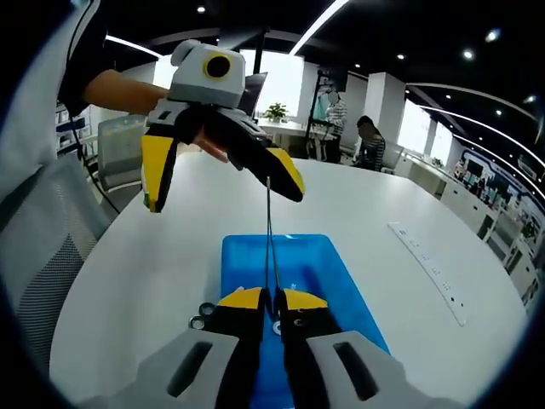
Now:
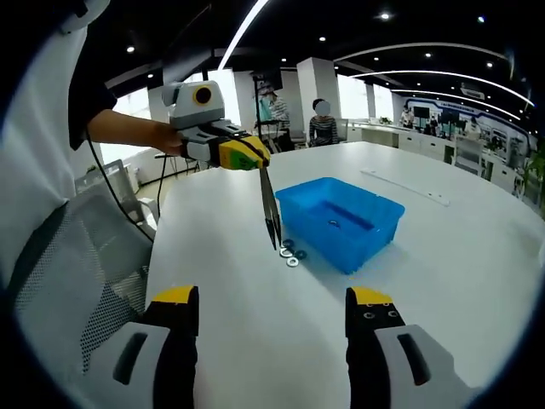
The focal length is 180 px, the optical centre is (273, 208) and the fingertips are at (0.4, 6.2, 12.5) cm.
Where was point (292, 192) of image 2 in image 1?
[256, 241]
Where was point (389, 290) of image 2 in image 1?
out of view
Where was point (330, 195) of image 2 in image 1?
[318, 263]
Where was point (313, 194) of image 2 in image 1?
[293, 253]
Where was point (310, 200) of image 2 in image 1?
[286, 259]
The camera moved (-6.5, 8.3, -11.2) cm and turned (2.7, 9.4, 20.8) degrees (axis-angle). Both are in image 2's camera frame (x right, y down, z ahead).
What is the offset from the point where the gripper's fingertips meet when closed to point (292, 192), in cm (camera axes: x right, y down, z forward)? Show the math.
Match in image 1: (256, 241)
Lens distortion: small
With the camera's turn undone = (256, 241) rotated by (-2.7, -9.4, -20.8) degrees = (241, 260)
Shift in y = 260 − 192 = 68 px
Pixels from centre = 260 − 208 = 52 px
Depth = (focal length × move down − pixels from centre × move ahead) / shift = (180 × 8.3 − 52 × (-11.2)) / 68 = (1494 − (-582.4)) / 68 = 2076.4 / 68 = 30.5 cm
Right of the camera = (x − centre x) × depth / focal length = (292 − 273) × 30.5 / 180 = 3.2 cm
Down from the camera = (y − centre y) × depth / focal length = (192 − 208) × 30.5 / 180 = -2.7 cm
Offset = (right, down, depth) − fingertips = (3.2, -2.7, 30.5) − (0.4, 6.2, 12.5) = (2.8, -8.9, 18.0) cm
If I closed now, would that point be between the fingertips? no
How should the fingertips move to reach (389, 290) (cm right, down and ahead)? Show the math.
Match in image 1: out of view, so can't triangulate
Depth ≈ 15.1 cm
Right of the camera ≈ 12.6 cm
Down from the camera ≈ 9.0 cm
Offset = (right, down, depth) − fingertips = (12.6, 9.0, 15.1) − (0.4, 6.2, 12.5) = (12.2, 2.8, 2.6) cm
If I closed now, would that point be between the fingertips? no
